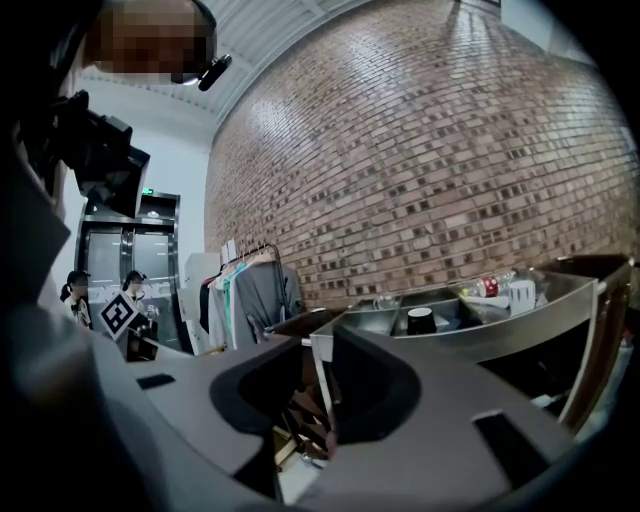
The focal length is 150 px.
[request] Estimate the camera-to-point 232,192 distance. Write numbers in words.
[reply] One hundred ninety-two centimetres.
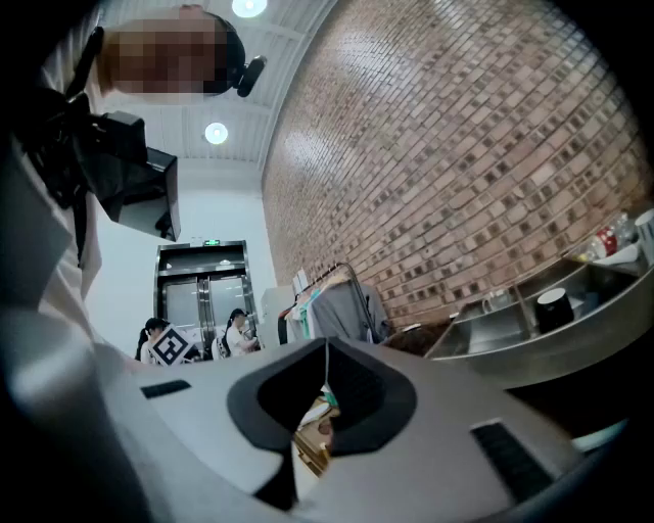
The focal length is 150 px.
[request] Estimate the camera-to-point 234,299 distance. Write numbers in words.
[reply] Three hundred four centimetres.
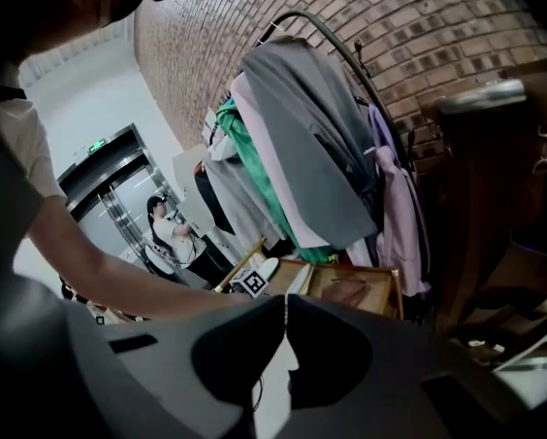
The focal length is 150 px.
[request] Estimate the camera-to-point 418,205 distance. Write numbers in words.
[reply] Twenty-eight centimetres.
